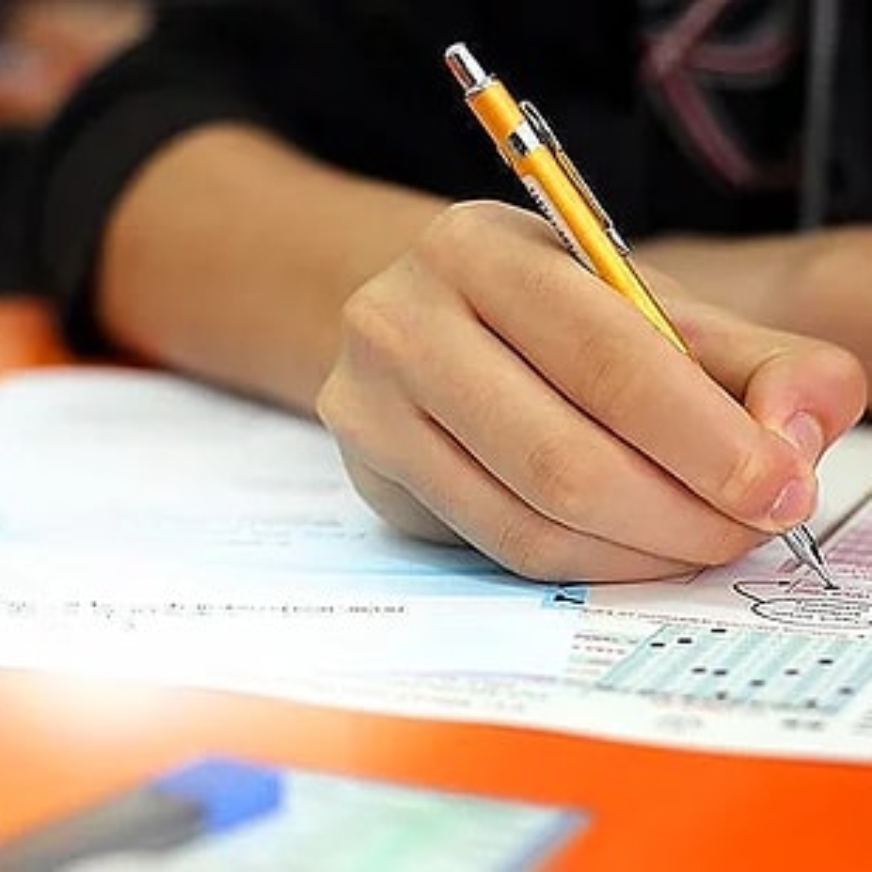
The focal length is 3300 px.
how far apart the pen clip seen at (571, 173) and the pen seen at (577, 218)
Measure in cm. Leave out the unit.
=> 1.1
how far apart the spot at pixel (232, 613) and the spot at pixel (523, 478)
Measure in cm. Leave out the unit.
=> 6.5
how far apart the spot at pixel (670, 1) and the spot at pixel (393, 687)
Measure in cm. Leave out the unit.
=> 38.3
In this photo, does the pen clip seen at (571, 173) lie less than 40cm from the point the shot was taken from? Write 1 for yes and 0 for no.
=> 0
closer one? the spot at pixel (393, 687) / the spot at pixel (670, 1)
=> spot at pixel (393, 687)
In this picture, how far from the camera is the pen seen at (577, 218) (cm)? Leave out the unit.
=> 68.5
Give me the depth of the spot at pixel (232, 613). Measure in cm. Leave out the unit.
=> 67.4
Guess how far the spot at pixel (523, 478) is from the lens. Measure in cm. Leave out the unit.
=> 67.6
